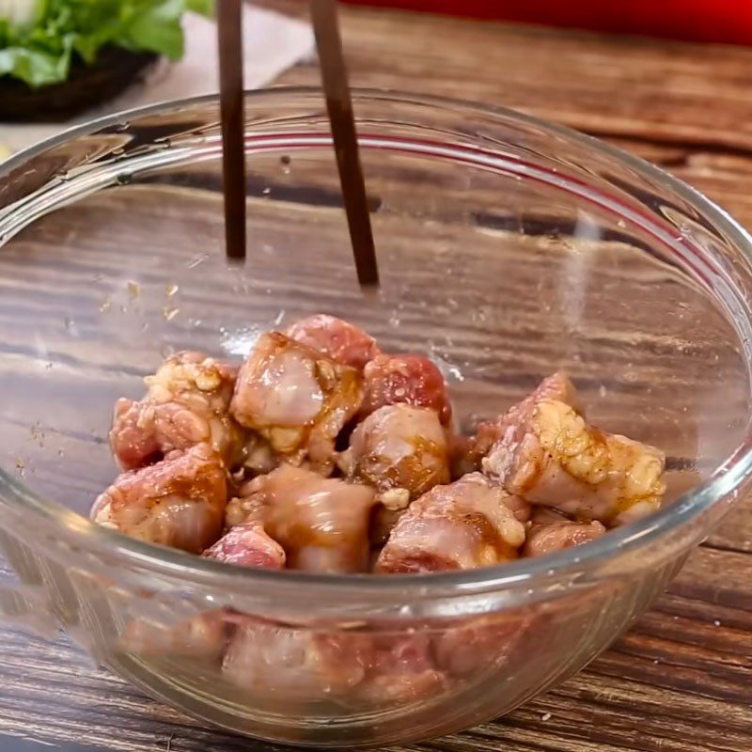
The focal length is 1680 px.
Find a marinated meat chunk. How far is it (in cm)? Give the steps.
Location: (576, 466)
Edge pixels: (497, 440), (663, 493)
Span in the image = √((663 - 497)² + (493 - 440)²) = 174 px
True span ≈ 4.7 cm
Depth = focal length × true span / span in the image = 1680 × 4.7 / 174 = 45.4 cm
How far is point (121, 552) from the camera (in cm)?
36.7
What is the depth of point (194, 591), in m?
0.366
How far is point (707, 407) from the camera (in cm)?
47.5
